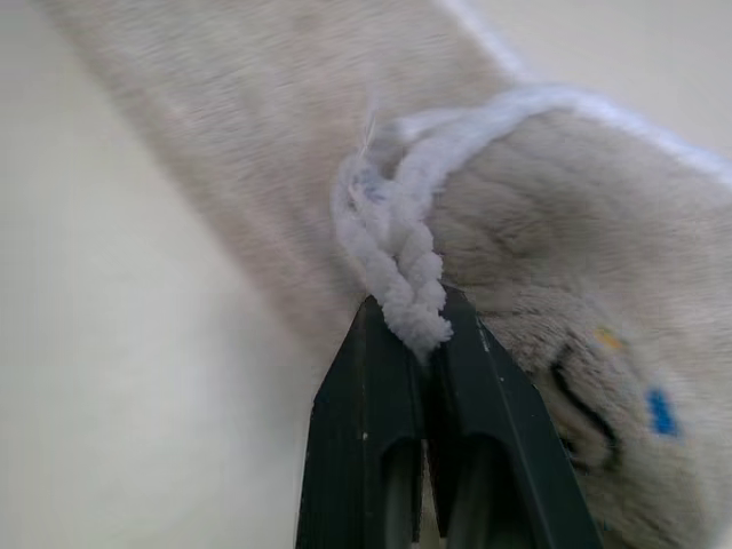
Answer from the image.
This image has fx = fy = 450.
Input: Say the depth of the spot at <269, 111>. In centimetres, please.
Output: 13.5 centimetres
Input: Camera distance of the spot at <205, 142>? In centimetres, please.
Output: 13.0 centimetres
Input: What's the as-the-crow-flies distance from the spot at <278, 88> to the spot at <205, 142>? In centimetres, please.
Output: 2.8 centimetres
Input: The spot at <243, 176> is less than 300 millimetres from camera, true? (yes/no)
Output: Yes
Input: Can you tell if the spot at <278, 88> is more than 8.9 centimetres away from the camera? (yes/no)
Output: Yes
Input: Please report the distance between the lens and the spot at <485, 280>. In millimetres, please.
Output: 92 millimetres
